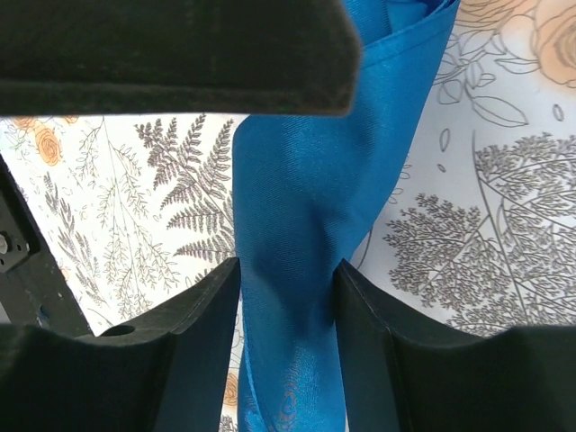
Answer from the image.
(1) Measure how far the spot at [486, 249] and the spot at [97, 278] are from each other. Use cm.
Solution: about 26.1 cm
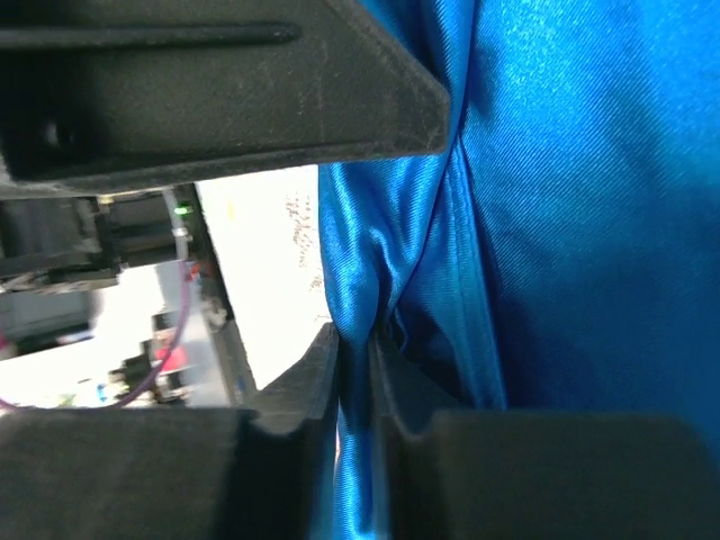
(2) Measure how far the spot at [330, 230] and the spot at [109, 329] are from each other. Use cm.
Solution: about 216.5 cm
